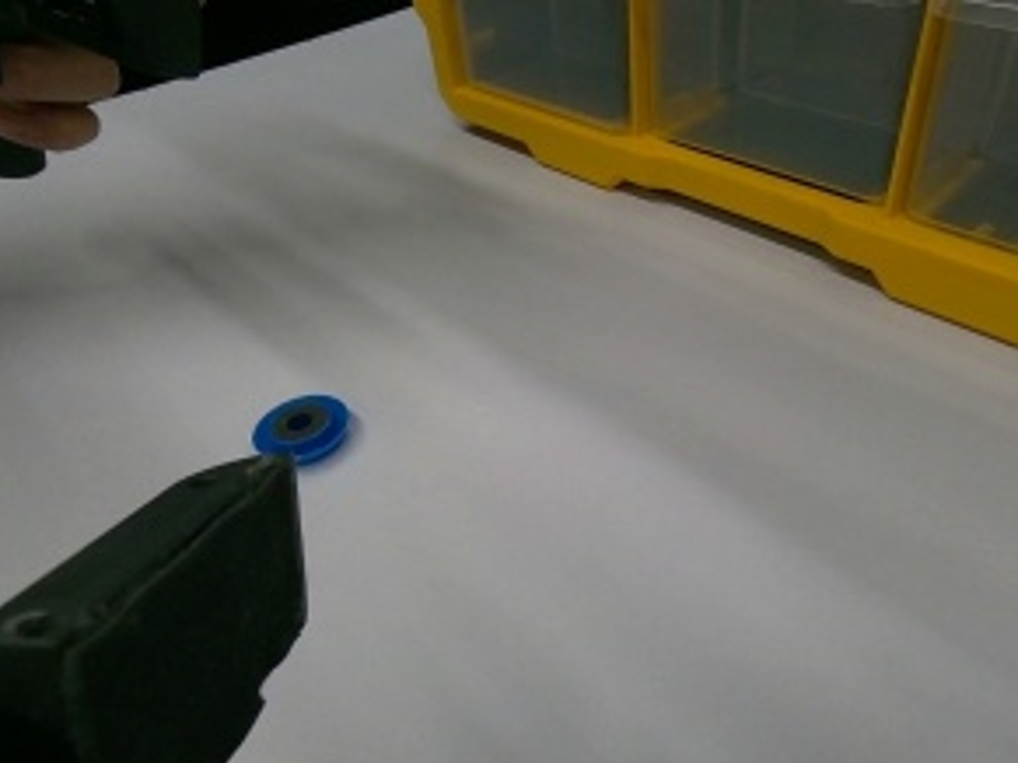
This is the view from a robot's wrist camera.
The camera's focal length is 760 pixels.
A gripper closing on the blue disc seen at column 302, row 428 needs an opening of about 28 mm.
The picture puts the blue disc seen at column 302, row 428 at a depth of 238 mm.
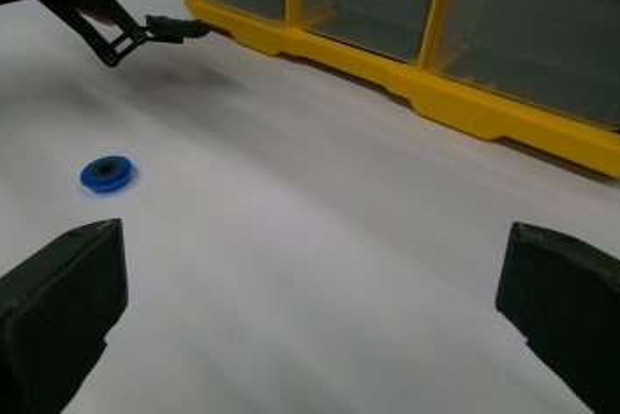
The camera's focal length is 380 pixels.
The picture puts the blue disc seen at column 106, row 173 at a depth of 220 mm.
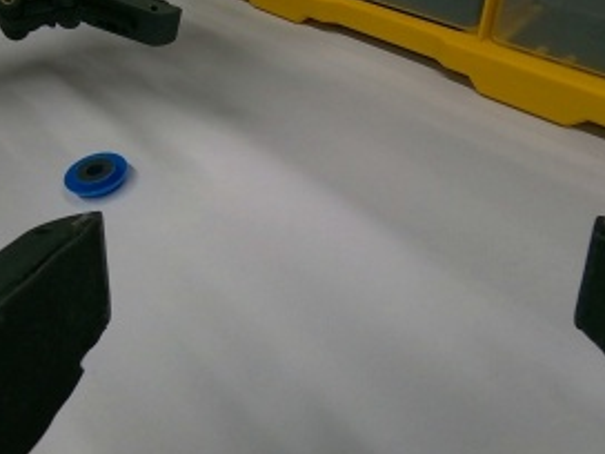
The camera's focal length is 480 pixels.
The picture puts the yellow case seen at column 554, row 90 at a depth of 237 mm.
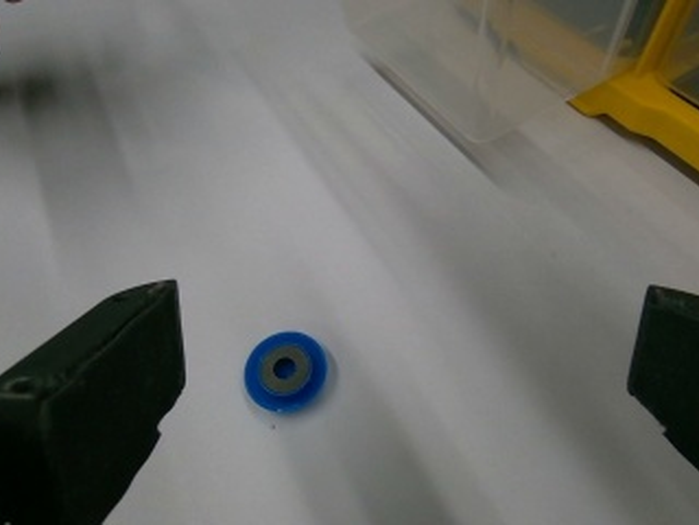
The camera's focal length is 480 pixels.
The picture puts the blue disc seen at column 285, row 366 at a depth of 170 mm.
